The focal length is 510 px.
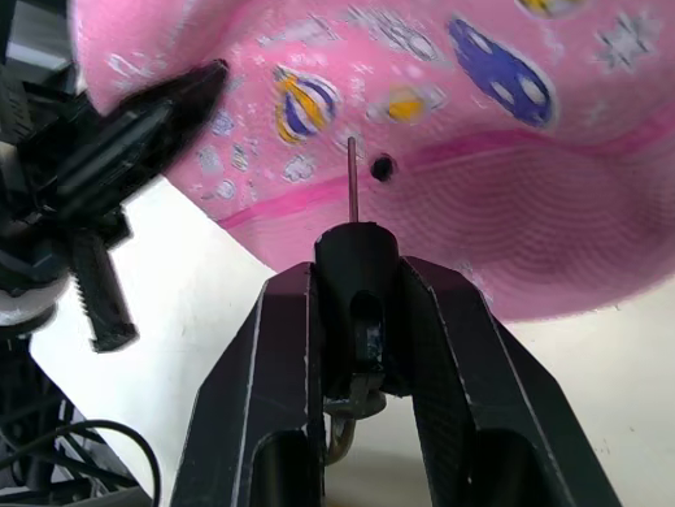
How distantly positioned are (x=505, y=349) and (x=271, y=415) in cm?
3.2

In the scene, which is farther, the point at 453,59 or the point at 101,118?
the point at 101,118

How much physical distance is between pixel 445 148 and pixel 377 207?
2.7 centimetres

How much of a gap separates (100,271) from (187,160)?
5.0 cm

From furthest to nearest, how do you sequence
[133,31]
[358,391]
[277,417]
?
1. [133,31]
2. [358,391]
3. [277,417]

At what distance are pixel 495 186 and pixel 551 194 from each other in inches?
0.52

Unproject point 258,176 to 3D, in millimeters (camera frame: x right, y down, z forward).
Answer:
(-27, -26, 172)

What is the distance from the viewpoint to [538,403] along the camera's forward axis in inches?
2.53

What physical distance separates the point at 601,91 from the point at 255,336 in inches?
2.87

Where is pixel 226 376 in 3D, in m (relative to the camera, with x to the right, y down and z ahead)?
(-0.015, 0.016, 0.066)

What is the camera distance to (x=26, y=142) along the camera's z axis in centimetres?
16.6

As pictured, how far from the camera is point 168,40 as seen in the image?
0.125 metres

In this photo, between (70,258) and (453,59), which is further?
(70,258)

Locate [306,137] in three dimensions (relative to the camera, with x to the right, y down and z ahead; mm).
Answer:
(-9, -35, 155)

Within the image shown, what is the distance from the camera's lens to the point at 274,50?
0.458 feet

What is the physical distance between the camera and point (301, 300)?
79 mm

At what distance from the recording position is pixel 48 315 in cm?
19.7

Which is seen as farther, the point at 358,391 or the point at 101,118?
the point at 101,118

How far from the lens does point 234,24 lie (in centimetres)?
12.9

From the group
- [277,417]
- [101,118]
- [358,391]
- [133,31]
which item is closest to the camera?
[277,417]

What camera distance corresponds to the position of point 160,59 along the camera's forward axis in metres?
0.133

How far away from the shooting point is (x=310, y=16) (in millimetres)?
122
